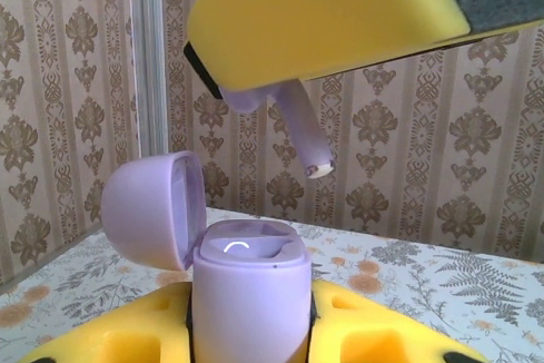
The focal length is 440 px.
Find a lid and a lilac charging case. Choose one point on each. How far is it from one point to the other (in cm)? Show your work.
Lid: at (152, 195), depth ≈ 7.1 cm
Lilac charging case: at (251, 287), depth ≈ 6.5 cm
Offset across the image ≈ 2.1 cm
Depth offset = 7.1 − 6.5 = 0.6 cm
Total distance = √(offset across the image² + depth offset²) = √(2.1² + 0.6²) = 2.2 cm
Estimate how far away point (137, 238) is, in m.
0.072
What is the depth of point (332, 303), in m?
0.083
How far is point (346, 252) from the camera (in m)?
0.607
